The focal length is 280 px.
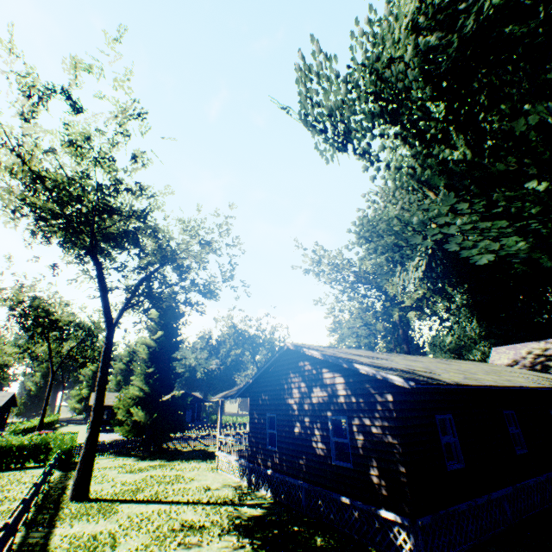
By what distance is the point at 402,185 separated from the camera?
37.8 feet

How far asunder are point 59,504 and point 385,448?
1474 cm

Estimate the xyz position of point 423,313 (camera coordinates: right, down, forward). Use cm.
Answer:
(1481, 376, 2762)

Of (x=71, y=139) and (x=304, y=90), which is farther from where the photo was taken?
(x=71, y=139)

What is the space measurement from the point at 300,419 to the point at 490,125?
42.7 ft

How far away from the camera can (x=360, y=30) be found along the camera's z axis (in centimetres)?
748

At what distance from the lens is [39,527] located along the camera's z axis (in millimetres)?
10102

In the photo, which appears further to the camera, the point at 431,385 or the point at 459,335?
the point at 459,335

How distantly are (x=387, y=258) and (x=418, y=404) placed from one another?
7681 millimetres

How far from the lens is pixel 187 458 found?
74.1ft

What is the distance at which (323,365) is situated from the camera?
11.7m

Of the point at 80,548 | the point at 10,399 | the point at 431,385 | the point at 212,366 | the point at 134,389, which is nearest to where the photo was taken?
the point at 431,385

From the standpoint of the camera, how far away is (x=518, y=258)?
27.0 feet

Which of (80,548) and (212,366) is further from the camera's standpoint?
(212,366)

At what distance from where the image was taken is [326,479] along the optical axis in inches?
407

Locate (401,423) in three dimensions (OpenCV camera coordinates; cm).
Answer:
(389, 458, 855)

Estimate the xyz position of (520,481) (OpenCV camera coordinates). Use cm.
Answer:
(944, 794, 1066)

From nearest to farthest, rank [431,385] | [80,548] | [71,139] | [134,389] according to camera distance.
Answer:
[431,385] → [80,548] → [71,139] → [134,389]

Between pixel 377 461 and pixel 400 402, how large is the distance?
77.5 inches

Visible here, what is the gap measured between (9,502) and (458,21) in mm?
26053

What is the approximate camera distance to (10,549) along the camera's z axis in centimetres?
852

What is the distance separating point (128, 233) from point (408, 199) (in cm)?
1507

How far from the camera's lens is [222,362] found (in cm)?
7594
